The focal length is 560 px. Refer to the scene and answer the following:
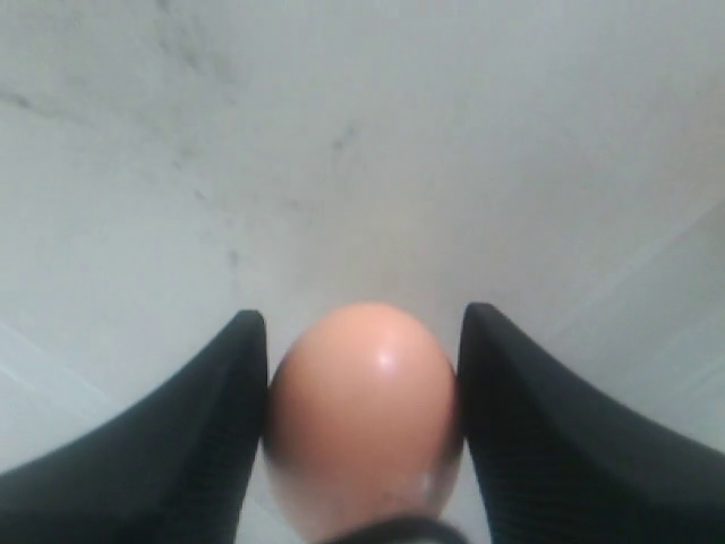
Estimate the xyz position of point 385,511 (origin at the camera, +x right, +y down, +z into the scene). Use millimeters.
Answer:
(4, 47, 99)

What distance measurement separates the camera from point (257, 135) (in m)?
0.13

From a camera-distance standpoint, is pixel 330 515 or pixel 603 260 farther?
pixel 603 260

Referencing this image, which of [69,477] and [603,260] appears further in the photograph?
[603,260]

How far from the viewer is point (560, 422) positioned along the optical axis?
0.08m

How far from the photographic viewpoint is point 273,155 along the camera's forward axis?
13.6 centimetres

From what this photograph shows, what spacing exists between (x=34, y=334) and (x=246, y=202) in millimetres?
78

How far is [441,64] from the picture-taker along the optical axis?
0.12 metres

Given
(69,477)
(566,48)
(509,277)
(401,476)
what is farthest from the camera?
(509,277)

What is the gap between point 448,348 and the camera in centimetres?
15.2

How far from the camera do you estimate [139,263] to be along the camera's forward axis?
15.1 cm

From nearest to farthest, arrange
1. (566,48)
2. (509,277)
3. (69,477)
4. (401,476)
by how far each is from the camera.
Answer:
(69,477)
(401,476)
(566,48)
(509,277)

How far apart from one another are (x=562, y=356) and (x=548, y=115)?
0.208 ft

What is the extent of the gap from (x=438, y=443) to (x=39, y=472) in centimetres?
6.6

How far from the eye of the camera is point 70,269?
0.502 feet

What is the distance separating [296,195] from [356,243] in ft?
0.06

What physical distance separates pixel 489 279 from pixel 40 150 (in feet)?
0.38

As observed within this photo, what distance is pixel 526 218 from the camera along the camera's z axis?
0.443ft

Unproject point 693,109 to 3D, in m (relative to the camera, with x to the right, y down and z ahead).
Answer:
(0.071, -0.029, 0.121)

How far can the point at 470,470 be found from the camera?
101 mm

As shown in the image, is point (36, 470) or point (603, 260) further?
point (603, 260)

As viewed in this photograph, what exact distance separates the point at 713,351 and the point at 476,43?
97 mm

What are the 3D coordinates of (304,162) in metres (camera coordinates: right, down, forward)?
(-0.014, -0.020, 0.136)
